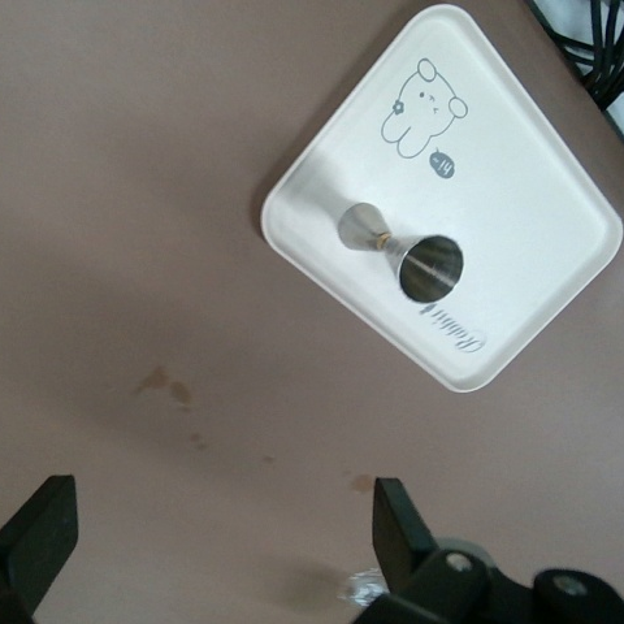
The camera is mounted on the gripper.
As viewed from the wrist camera, by how much is the metal jigger near <427, 263> above or below the gripper's line?
[a] down 83 mm [b] up 83 mm
=> b
What forward distance along the gripper's axis separates the fingertips from the metal jigger near <427, 263>?
[a] 247 mm [b] 369 mm [c] 551 mm [d] 165 mm
=> d
What's the horizontal offset of the metal jigger near <427, 263> from the tool tip in this view?
[a] left 119 mm [b] right 119 mm
=> b
